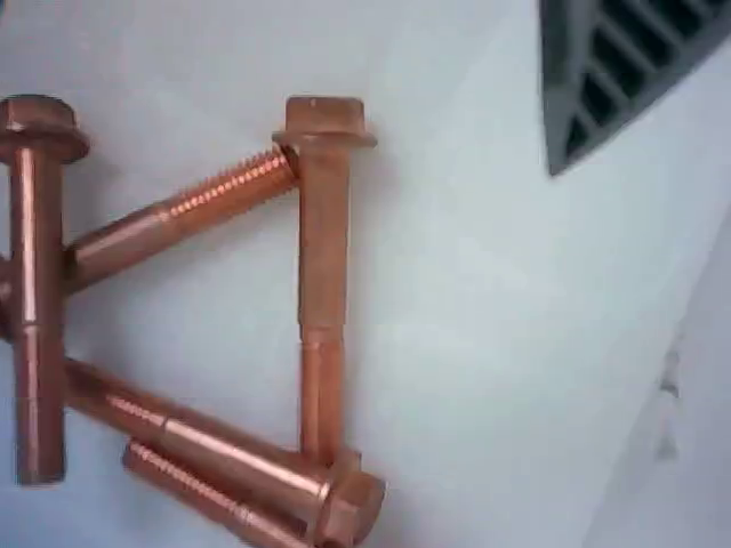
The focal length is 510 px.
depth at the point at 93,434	8.0 in
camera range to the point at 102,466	8.0 in
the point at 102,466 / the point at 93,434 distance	0.5 in
